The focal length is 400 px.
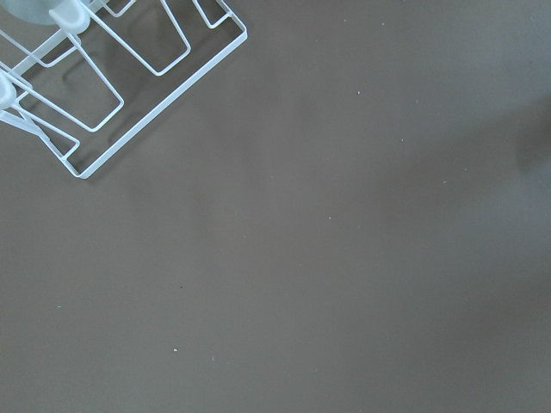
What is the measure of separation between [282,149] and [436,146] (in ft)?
0.514

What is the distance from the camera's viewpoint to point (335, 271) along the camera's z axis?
15.75 inches

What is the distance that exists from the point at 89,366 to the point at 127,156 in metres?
0.213

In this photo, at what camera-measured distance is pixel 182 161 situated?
408mm

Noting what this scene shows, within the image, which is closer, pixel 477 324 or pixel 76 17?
pixel 76 17

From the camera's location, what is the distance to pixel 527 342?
395 millimetres

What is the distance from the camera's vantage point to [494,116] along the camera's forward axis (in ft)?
1.340

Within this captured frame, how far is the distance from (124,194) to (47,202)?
3.10 inches

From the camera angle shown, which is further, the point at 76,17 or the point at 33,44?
the point at 33,44

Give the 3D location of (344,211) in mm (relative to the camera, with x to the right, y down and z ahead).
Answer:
(69, 2, 404)

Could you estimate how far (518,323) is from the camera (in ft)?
1.299

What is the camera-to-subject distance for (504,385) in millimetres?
393

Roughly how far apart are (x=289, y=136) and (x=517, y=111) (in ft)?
0.771

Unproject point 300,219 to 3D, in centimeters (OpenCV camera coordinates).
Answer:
(2.4, 1.1, 40.3)

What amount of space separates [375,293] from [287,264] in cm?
9.3

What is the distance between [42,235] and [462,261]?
16.66 inches

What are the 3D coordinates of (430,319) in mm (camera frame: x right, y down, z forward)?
(153, 110, 397)

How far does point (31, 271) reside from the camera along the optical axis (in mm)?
402

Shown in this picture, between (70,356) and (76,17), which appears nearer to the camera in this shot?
(76,17)

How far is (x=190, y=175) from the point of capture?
1.335ft

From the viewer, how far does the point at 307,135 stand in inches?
16.08
